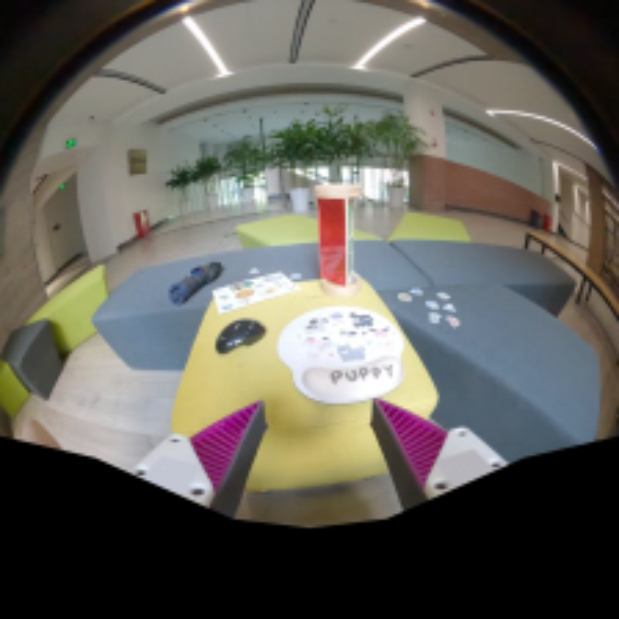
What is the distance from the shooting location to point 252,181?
527.2cm

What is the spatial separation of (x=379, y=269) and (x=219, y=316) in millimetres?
551

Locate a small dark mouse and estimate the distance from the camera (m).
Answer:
(241, 335), 0.433 m

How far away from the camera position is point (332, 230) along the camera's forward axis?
0.502 m

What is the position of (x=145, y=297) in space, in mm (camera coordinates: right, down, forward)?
(-628, -45, 764)

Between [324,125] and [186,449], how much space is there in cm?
473.0

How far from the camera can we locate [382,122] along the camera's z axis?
3156 mm

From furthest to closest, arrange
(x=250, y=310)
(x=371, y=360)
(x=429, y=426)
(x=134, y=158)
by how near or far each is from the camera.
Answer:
(x=134, y=158) → (x=250, y=310) → (x=371, y=360) → (x=429, y=426)

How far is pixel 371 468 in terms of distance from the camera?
436 mm

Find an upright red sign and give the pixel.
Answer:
(332, 239)

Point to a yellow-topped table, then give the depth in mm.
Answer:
[244,388], 349 mm

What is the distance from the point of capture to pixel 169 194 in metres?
5.193

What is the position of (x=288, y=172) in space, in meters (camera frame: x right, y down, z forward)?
(-0.446, -2.870, 4.515)

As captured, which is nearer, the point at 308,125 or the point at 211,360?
the point at 211,360

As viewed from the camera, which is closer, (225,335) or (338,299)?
(225,335)

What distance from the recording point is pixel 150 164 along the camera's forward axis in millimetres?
4078

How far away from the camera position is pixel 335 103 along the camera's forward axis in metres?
4.767

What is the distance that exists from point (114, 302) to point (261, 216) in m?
3.558

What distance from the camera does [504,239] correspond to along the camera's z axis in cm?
267.2

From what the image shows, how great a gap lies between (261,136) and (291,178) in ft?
7.797
